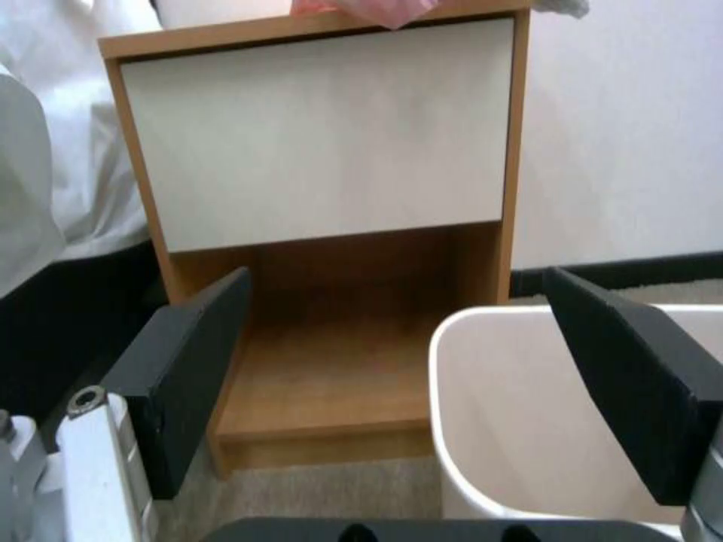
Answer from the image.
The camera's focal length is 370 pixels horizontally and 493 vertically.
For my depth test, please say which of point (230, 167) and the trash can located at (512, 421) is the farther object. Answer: Point (230, 167)
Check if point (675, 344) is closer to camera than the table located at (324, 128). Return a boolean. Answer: True
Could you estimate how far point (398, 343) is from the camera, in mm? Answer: 624 millimetres
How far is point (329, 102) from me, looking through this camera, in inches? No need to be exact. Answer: 14 inches
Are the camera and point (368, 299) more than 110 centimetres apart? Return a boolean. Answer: False
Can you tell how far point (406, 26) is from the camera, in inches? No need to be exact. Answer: 13 inches
